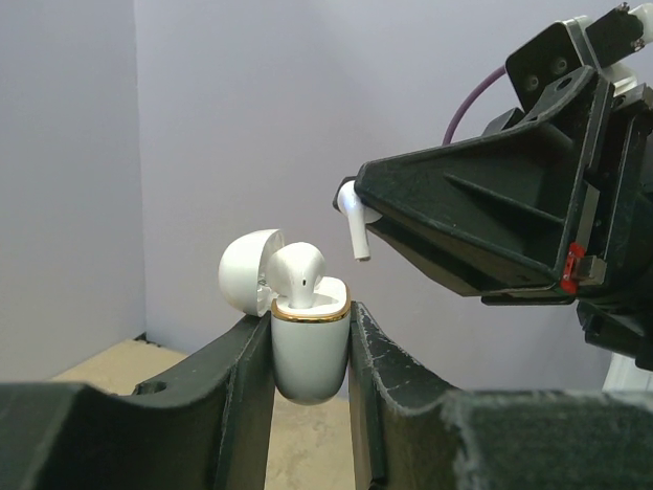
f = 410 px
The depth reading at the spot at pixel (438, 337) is 68cm.
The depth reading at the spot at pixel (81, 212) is 71cm.
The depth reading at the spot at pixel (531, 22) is 53cm.
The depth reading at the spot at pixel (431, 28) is 57cm.
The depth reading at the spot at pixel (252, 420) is 9cm.
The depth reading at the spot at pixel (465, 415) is 3cm.
